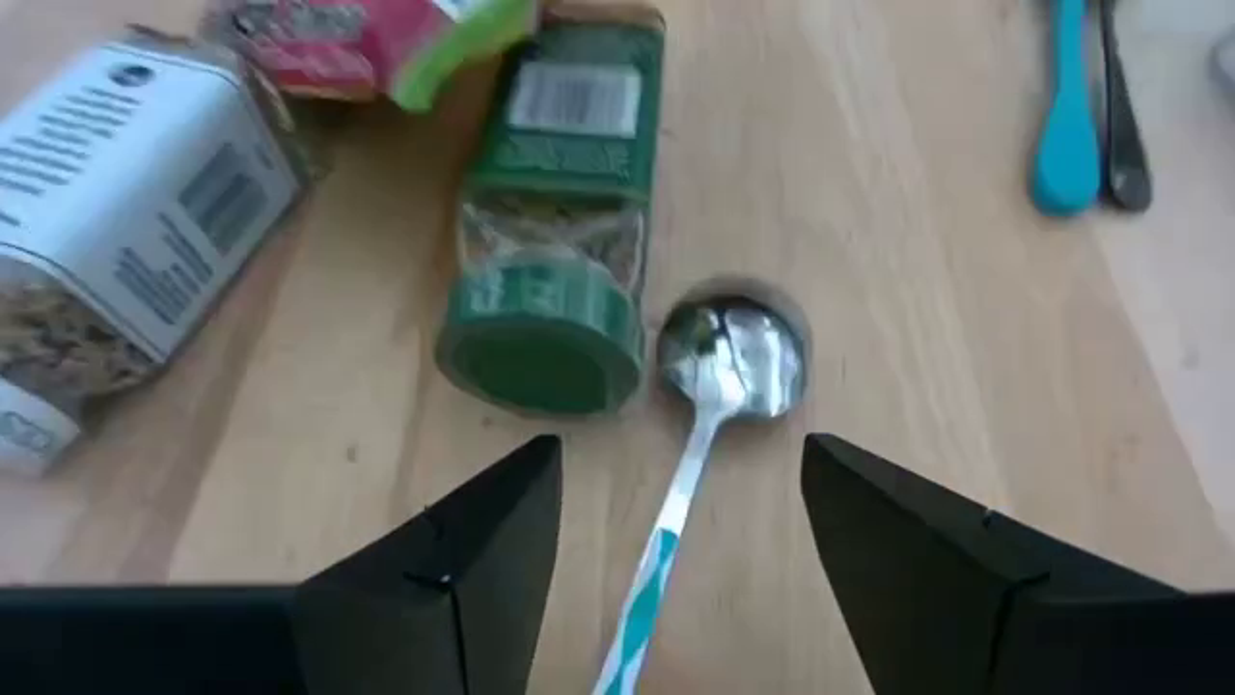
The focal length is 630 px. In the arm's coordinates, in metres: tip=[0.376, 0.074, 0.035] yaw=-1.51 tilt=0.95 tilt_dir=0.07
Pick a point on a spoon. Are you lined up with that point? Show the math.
Spoon: at (730, 348)
Spot straight below the gripper: (670, 525)
Offset right in the picture ≈ 0.017 m
Offset up in the picture ≈ 0.041 m
Picture right, in the arm's axes = (cos(yaw), sin(yaw)) = (cos(-1.51), sin(-1.51)) = (0.061, -0.998)
Picture up, in the arm's axes = (-sin(yaw), cos(yaw)) = (0.998, 0.061)
Move = offset right × picture right + offset up × picture up = 0.017 × (0.061, -0.998) + 0.041 × (0.998, 0.061) = (0.042, -0.014) m
Goal = tip + move = (0.376, 0.074) + (0.042, -0.014) = (0.418, 0.060) m
Length of the move = √(0.042² + (-0.014)²) = 0.044 m
Lined up (within 0.02 m)? 0.044 ≥ 0.02, so no
